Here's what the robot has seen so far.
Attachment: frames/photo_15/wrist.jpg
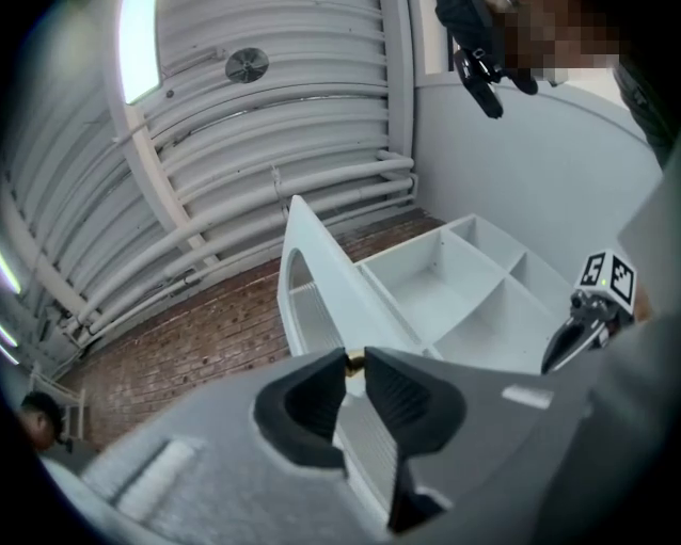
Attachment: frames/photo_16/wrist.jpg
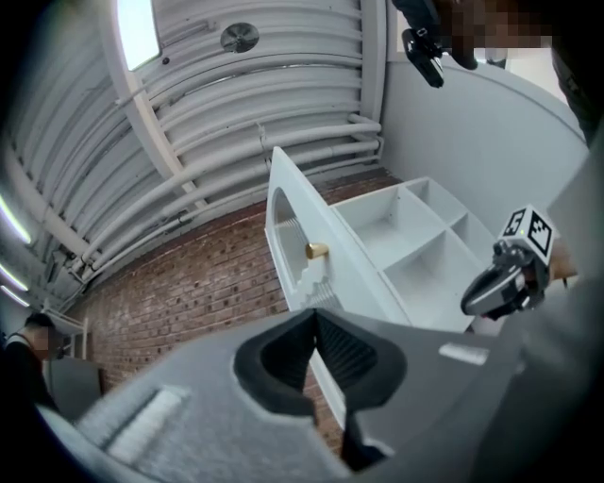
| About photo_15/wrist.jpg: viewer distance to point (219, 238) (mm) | 855 |
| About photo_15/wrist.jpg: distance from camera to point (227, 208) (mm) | 749 |
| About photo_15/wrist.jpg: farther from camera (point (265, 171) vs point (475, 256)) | point (265, 171) |
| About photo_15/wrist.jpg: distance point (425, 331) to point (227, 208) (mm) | 1134 |
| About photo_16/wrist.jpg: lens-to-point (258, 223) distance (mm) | 1014 |
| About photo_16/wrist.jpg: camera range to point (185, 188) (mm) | 880 |
